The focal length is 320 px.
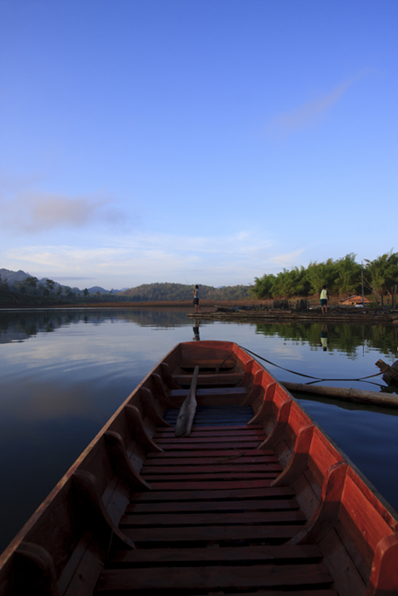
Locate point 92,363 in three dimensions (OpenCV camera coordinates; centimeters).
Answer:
(-317, 194, 963)

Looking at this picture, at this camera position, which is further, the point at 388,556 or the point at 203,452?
the point at 203,452

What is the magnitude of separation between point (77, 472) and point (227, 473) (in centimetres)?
145

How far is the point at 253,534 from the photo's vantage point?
6.97 feet

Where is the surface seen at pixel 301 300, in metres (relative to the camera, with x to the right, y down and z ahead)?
(9.91, 0.21, 31.36)

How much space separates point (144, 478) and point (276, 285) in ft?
184

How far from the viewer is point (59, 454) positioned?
409cm

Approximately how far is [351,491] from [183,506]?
3.99 feet

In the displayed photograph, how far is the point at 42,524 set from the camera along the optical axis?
162 centimetres

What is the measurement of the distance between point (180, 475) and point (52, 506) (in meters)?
1.42

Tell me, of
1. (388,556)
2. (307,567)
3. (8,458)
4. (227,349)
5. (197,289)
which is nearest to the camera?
(388,556)

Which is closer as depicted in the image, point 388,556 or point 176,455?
point 388,556

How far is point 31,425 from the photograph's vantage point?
16.5ft

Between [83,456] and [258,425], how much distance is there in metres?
2.53

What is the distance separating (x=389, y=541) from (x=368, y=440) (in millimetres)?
3560

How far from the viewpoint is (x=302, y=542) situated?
2.03m

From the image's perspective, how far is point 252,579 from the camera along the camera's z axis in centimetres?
178

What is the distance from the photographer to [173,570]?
1.83 metres

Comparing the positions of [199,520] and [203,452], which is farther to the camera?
[203,452]

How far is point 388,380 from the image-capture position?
278 inches

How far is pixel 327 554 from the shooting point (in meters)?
1.92

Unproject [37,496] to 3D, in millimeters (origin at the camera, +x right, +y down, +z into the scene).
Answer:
(-1588, 1952, 3176)

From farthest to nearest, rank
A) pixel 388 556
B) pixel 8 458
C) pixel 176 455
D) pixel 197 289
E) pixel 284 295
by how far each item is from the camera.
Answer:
pixel 284 295 → pixel 197 289 → pixel 8 458 → pixel 176 455 → pixel 388 556
